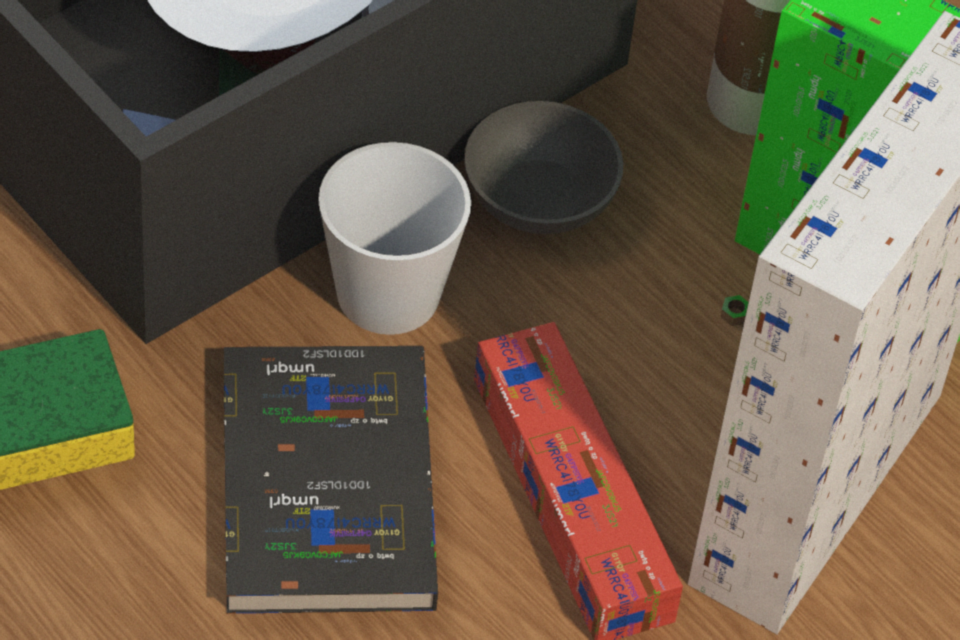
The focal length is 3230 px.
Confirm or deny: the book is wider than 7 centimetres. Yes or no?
yes
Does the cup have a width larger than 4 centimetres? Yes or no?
yes
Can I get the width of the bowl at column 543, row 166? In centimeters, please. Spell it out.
ten centimetres
